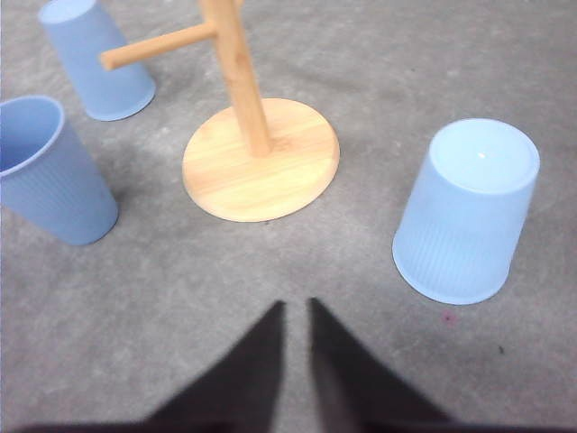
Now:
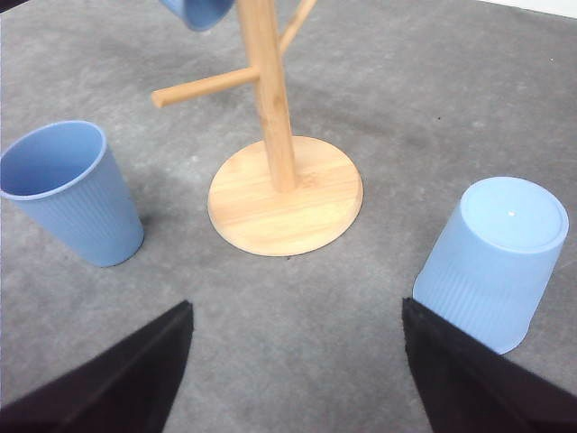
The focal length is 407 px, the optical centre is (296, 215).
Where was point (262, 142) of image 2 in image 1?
[232, 107]
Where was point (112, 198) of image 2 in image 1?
[77, 173]
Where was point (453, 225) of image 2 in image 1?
[424, 174]
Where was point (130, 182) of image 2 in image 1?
[100, 159]
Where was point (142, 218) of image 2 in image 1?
[116, 194]
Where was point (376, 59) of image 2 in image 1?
[347, 13]
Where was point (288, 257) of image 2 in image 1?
[267, 222]
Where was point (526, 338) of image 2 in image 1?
[506, 283]
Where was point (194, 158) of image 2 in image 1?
[164, 129]
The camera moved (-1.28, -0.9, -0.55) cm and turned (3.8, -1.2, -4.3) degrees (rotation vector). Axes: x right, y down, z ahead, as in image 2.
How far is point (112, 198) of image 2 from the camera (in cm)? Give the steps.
Same point in image 1: (77, 173)
Lens distortion: small
Without the rotation = (77, 173) rotated by (-3.8, 1.2, 4.3) degrees = (92, 185)
Disparity in x = 92 − 112 = -20 px
Pixels from centre = 92 − 296 = -204 px
Depth = (focal length × move right − pixels from centre × move ahead) ÷ disparity = (407 × (-1.28) − (-204) × (-0.55)) ÷ (-20) = (-520.96 − 112.2) ÷ (-20) = -633.16 ÷ (-20) = 31.7 cm
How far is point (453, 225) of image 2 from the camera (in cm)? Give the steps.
Same point in image 1: (424, 174)
Lens distortion: small
Without the rotation = (424, 174) rotated by (-3.8, 1.2, 4.3) degrees = (435, 211)
Disparity in x = 435 − 453 = -18 px
Pixels from centre = 435 − 296 = 139 px
Depth = (focal length × move right − pixels from centre × move ahead) ÷ disparity = (407 × (-1.28) − 139 × (-0.55)) ÷ (-18) = (-520.96 − (-76.45)) ÷ (-18) = -444.51 ÷ (-18) = 24.7 cm
